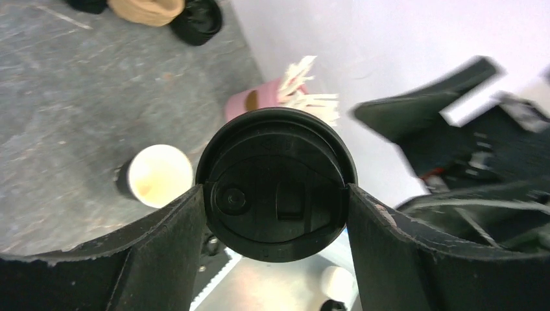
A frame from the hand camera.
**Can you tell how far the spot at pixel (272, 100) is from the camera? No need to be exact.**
21 inches

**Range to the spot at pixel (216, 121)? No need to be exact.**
24 inches

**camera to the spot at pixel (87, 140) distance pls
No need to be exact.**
17 inches

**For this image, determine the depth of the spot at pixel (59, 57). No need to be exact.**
16 inches

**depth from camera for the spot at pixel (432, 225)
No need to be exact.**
7 inches

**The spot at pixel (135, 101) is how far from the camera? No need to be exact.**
19 inches

